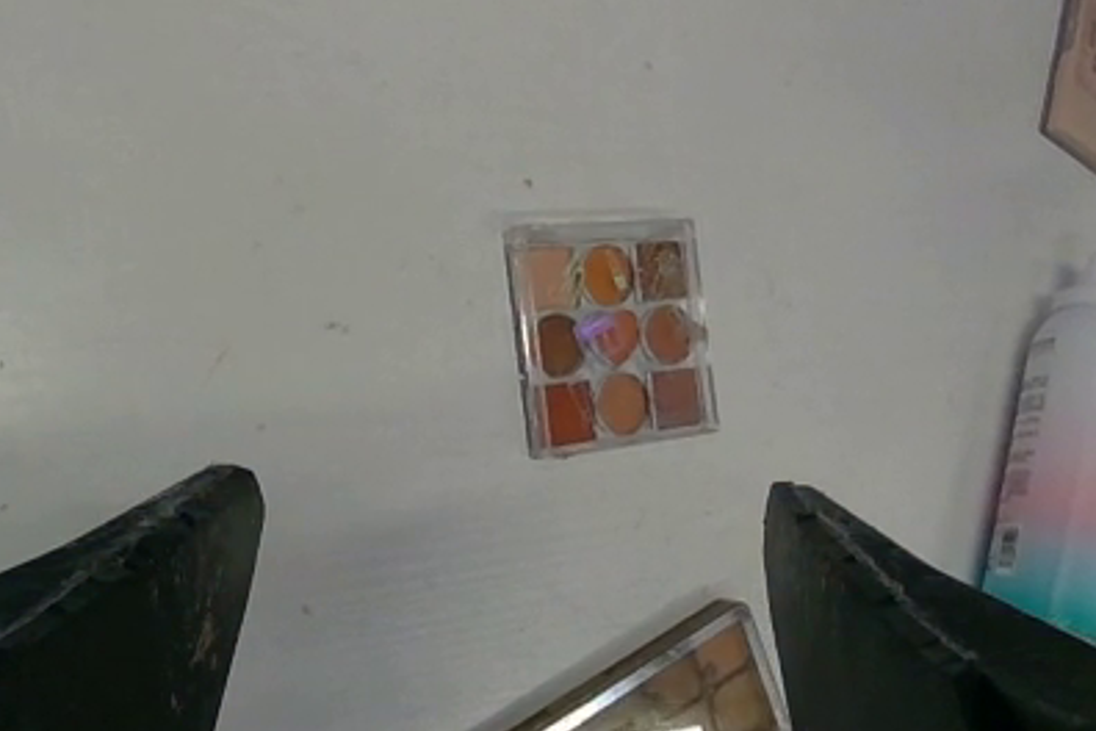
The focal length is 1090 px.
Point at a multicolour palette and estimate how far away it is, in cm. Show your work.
Pixel: (607, 294)
Endpoints: (598, 223), (623, 443)
Size in the image = √((623 − 598)² + (443 − 223)²) = 221 px
Real size ≈ 7.0 cm
Distance = focal length × real size ÷ size in the image = 1090 × 7.0 ÷ 221 = 34.5 cm
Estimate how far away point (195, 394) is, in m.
0.28
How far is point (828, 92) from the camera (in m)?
0.40
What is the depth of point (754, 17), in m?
0.39
